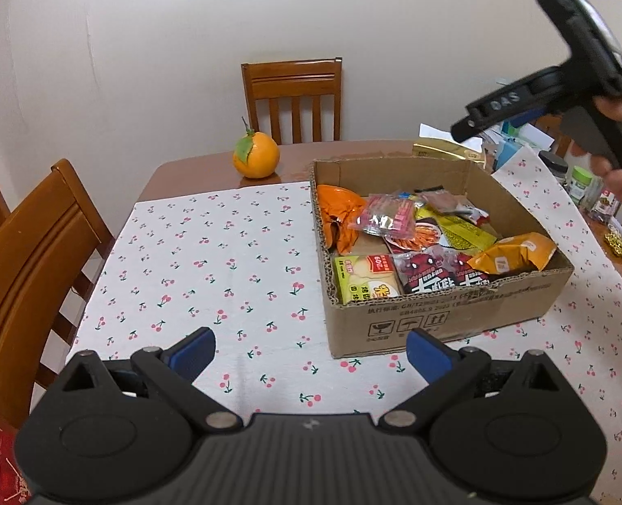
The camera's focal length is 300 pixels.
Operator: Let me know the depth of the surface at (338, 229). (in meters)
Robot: Roughly 0.32 meters.
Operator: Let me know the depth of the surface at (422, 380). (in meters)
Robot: Roughly 0.23 meters.
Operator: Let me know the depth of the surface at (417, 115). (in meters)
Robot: Roughly 1.22 meters.
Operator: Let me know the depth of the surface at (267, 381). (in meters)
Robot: Roughly 0.24 meters.
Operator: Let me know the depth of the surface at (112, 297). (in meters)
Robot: Roughly 0.31 meters.
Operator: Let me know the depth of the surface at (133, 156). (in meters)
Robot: Roughly 1.17 meters.
